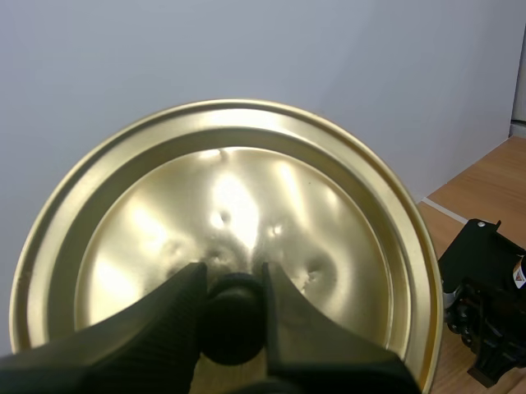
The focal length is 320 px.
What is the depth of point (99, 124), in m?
0.32
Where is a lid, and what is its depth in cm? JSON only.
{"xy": [234, 185], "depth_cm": 14.4}
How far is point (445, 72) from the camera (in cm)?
52.1
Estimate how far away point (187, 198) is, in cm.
14.3
